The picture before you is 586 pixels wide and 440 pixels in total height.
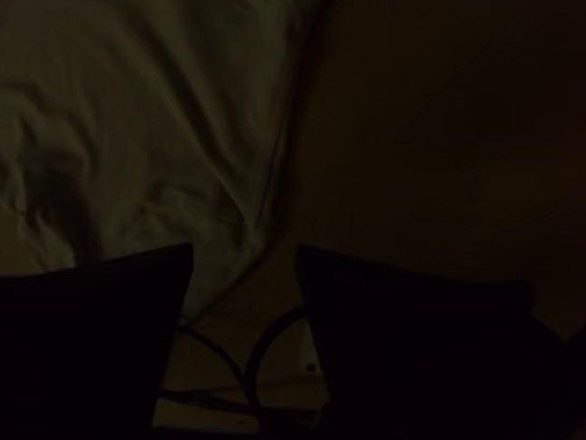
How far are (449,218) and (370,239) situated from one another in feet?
0.183

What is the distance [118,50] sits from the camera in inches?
6.70

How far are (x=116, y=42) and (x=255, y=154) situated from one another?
5.16 inches

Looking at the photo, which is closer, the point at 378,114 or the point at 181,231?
the point at 378,114

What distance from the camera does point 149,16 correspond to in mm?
162

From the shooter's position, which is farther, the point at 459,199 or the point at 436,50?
the point at 459,199

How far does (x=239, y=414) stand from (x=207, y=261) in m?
0.168

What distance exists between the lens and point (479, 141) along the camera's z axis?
6.91 inches

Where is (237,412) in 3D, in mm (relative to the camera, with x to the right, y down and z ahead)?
(-44, 187, 257)

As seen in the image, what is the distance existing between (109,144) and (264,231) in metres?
0.127

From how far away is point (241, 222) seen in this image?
0.198 m

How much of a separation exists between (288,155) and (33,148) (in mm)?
218

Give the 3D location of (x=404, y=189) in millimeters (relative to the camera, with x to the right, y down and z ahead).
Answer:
(71, -17, 189)

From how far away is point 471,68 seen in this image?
16.2cm

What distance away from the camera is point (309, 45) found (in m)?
0.166

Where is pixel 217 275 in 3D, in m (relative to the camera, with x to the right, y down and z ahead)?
(-0.052, 0.040, 0.213)

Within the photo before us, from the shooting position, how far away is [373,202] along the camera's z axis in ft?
0.631

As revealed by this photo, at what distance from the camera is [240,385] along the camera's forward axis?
245mm

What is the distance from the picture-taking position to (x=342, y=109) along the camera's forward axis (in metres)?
0.177

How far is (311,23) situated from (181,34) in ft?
0.277

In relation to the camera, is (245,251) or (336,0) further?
(245,251)
